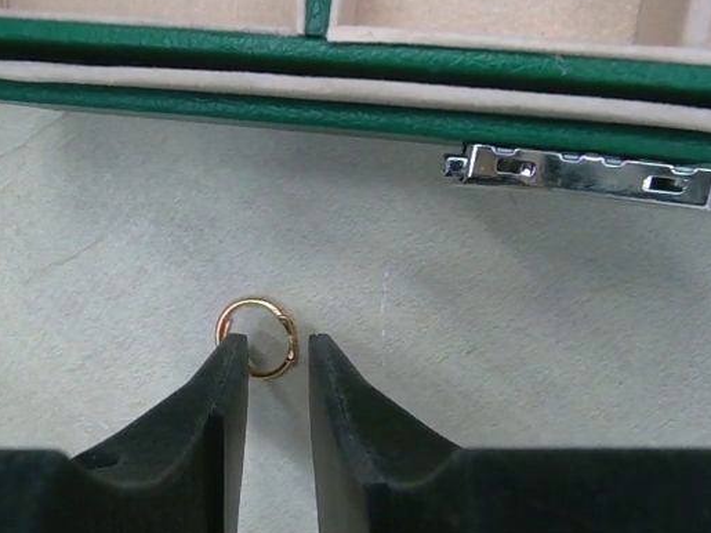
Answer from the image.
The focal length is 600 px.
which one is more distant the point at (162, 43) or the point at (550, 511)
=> The point at (162, 43).
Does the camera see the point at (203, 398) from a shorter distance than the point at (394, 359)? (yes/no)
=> Yes.
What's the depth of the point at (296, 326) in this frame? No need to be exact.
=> About 15 centimeters.
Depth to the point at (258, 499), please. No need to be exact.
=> About 16 centimeters.
